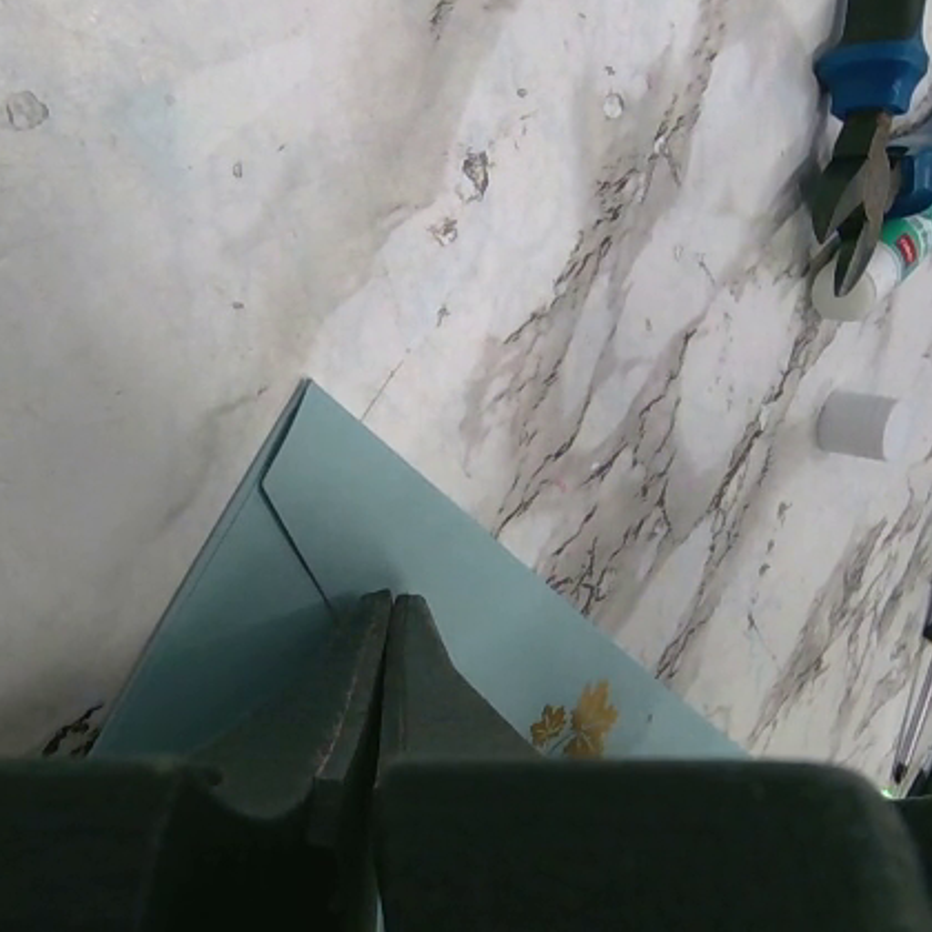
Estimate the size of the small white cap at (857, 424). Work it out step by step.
True span ≈ 2.8 cm
Endpoints: (820, 419), (910, 432)
Span in pixels = √((910 − 820)² + (432 − 419)²) = 91 px
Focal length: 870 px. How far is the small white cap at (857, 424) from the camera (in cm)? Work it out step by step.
Distance from the camera = focal length × true span ÷ span in pixels = 870 × 2.8 ÷ 91 = 26.8 cm
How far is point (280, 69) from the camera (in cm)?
12.0
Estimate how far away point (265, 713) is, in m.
0.09
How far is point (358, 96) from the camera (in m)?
0.13
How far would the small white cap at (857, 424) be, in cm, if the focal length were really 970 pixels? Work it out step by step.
Distance from the camera = focal length × true span ÷ span in pixels = 970 × 2.8 ÷ 91 = 29.8 cm
